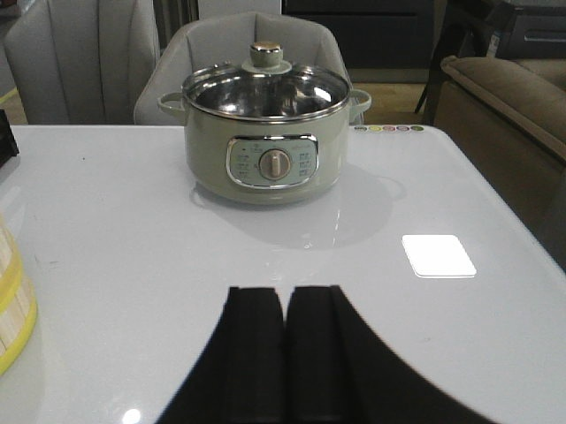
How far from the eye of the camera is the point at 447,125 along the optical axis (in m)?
1.61

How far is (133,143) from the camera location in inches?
30.73

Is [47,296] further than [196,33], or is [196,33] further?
[196,33]

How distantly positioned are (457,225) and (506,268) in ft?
0.29

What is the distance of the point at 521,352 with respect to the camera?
42.9 centimetres

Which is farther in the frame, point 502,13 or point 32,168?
point 502,13

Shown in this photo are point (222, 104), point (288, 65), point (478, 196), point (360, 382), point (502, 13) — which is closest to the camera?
point (360, 382)

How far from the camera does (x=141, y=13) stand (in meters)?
1.30

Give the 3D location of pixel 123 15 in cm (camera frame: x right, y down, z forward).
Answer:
(-47.7, -56.8, 133.7)

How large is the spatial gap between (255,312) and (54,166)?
2.319 ft

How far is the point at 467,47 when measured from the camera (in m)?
1.84

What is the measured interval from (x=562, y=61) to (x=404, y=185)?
1357mm

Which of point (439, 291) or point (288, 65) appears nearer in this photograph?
point (439, 291)

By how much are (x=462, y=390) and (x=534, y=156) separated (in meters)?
0.96

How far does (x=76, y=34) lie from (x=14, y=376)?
50.29 inches

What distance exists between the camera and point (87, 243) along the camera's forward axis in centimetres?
55.1

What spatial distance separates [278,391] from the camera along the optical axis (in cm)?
8.0

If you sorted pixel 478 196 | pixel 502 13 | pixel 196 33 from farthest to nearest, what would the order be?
1. pixel 502 13
2. pixel 196 33
3. pixel 478 196

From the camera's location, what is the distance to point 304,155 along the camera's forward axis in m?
0.56

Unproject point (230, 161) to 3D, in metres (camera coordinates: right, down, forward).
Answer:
(-0.064, -0.052, 0.556)

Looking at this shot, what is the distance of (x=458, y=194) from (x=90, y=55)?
124.9cm

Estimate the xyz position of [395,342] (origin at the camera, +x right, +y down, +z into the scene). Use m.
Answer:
(0.115, 0.139, 0.434)

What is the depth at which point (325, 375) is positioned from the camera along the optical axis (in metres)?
0.09
